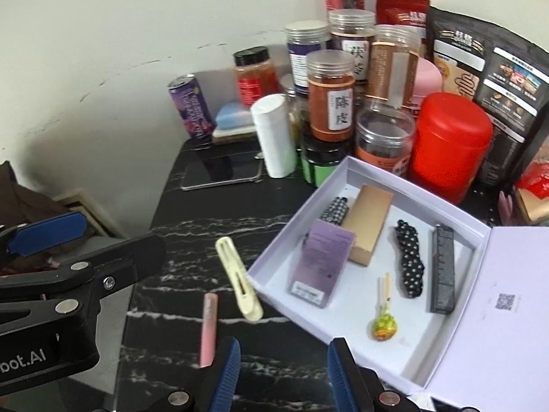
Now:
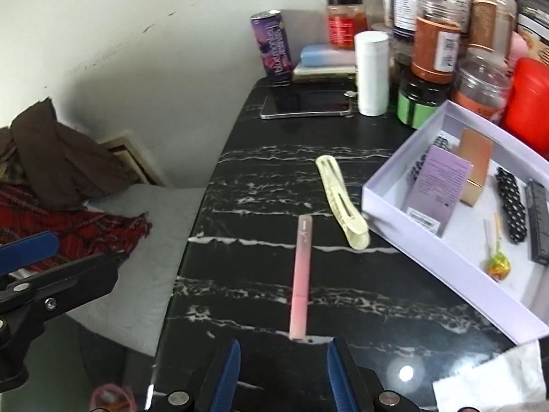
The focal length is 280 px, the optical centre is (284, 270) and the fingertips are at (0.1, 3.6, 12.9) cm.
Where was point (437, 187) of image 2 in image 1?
[320, 260]
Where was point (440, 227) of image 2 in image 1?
[324, 297]
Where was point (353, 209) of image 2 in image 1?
[247, 287]
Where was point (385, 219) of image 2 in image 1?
[271, 295]
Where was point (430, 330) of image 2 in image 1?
[316, 387]
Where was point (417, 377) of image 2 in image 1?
out of view
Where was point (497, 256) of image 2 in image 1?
[382, 319]
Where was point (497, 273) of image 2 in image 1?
[381, 334]
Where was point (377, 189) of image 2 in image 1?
[266, 266]
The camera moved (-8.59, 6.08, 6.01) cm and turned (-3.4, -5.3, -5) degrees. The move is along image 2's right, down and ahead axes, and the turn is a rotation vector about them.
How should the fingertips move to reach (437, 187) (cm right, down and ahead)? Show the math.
Same point in image 1: (320, 260)
Lens distortion: too large to triangulate
Depth ≈ 24.7 cm
Right of the camera ≈ 15.8 cm
Down from the camera ≈ -8.5 cm
Offset = (right, down, depth) − fingertips = (15.8, -8.5, 24.7) − (0.1, 3.6, 12.9) = (15.7, -12.1, 11.8) cm
If I closed now, would that point be between the fingertips? no
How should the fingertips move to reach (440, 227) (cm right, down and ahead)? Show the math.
Same point in image 1: (324, 297)
Lens distortion: too large to triangulate
Depth ≈ 24.9 cm
Right of the camera ≈ 15.8 cm
Down from the camera ≈ -4.4 cm
Offset = (right, down, depth) − fingertips = (15.8, -4.4, 24.9) − (0.1, 3.6, 12.9) = (15.7, -8.0, 12.0) cm
If I closed now, would that point be between the fingertips? no
